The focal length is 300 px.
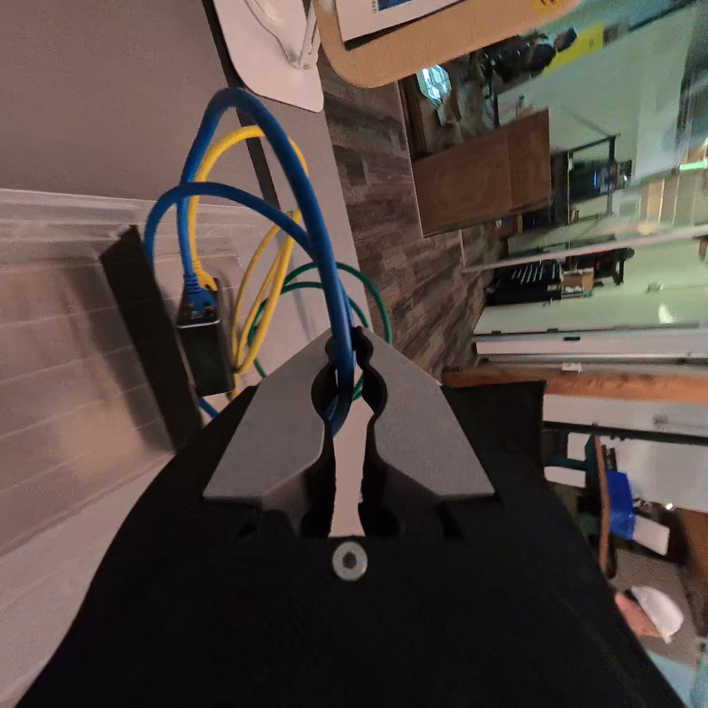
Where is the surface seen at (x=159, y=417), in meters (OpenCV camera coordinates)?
(-0.178, 0.058, 0.273)

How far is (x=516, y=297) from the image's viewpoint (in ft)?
14.817

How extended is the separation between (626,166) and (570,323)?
10.982ft

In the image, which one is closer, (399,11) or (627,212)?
(399,11)

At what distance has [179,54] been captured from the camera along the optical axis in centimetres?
28.6

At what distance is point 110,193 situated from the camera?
9.54 inches

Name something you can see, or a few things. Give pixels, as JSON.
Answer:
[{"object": "blue cord", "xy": [337, 306]}, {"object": "clear plastic bin", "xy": [57, 325]}]

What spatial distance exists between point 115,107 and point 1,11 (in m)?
0.065

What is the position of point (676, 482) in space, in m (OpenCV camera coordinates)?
(4.392, 1.755, 4.045)

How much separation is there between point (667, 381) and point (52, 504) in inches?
122.00

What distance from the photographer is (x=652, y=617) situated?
1.800m

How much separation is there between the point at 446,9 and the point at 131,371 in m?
0.405

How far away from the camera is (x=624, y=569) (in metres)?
4.978

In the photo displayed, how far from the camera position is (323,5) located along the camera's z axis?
0.258 meters

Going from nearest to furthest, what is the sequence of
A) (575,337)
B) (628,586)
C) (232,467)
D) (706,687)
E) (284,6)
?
1. (232,467)
2. (284,6)
3. (628,586)
4. (575,337)
5. (706,687)

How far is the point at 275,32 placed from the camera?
1.219 feet

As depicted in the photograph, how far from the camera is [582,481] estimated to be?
170.94 inches

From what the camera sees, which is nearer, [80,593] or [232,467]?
[232,467]
